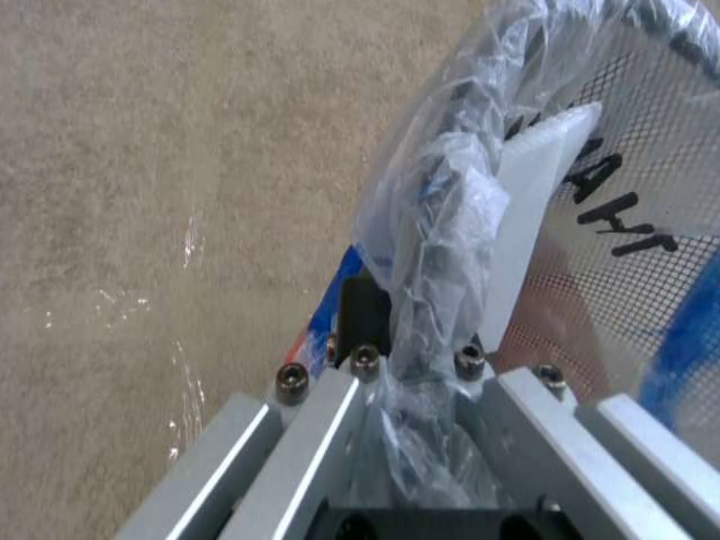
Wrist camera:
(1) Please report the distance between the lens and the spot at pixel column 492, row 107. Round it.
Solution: Roughly 0.11 m.
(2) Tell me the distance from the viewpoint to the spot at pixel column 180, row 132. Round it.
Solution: About 0.48 m from the camera.
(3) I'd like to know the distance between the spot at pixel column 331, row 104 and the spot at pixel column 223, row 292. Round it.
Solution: Approximately 0.28 m.
